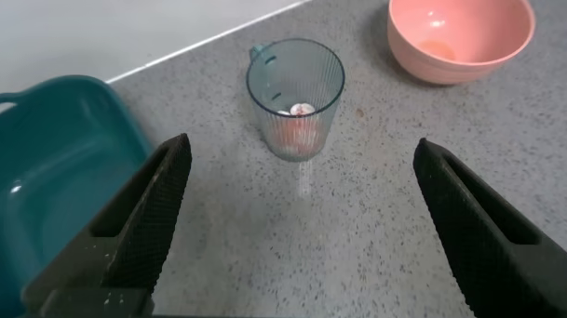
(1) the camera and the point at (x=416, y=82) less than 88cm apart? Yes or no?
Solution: Yes.
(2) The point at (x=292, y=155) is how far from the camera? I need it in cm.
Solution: 32.4cm.
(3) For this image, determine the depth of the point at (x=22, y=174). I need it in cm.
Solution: 32.8cm.
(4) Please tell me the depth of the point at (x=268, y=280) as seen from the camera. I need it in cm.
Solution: 29.0cm.
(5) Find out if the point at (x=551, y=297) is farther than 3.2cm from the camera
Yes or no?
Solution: Yes.
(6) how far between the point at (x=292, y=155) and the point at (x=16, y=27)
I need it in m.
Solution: 0.310m.
